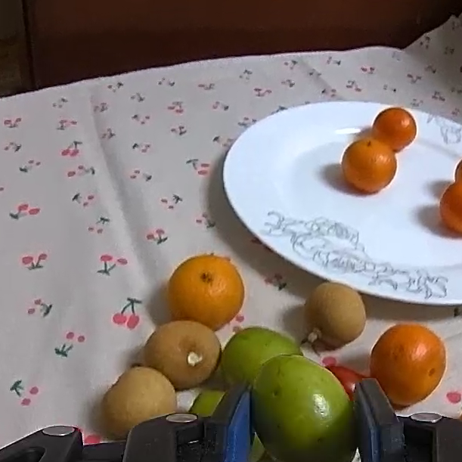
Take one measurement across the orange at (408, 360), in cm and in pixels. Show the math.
True size ≈ 3.1 cm
Opposite edges: (385, 330), (431, 391)
Apparent size = √((431 − 385)² + (391 − 330)²) = 76 px
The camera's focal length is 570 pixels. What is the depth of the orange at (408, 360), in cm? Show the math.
Depth = focal length × true size ÷ apparent size = 570 × 3.1 ÷ 76 = 23.2 cm
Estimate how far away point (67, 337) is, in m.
0.233
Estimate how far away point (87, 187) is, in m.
0.317
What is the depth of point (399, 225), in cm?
31.7
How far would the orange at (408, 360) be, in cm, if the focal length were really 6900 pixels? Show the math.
Depth = focal length × true size ÷ apparent size = 6900 × 3.1 ÷ 76 = 281.4 cm
